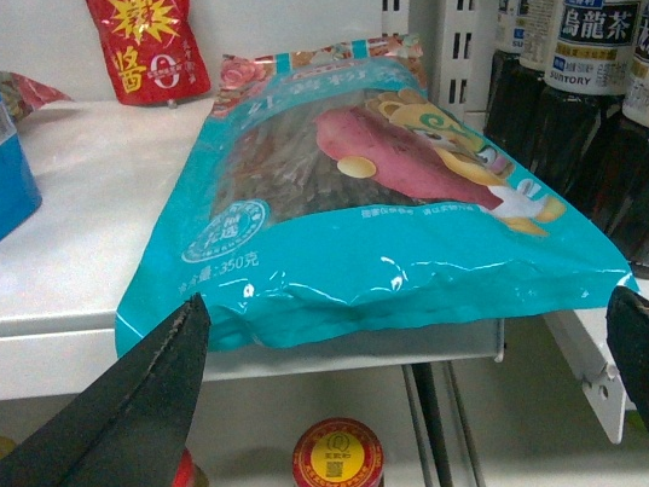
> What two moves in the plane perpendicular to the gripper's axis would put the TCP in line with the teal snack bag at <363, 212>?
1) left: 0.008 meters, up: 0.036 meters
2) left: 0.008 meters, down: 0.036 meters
2
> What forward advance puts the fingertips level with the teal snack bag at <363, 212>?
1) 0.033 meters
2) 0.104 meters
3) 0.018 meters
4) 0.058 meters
2
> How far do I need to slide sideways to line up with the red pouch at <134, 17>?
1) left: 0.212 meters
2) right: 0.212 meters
1
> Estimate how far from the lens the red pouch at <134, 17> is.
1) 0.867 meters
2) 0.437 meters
2
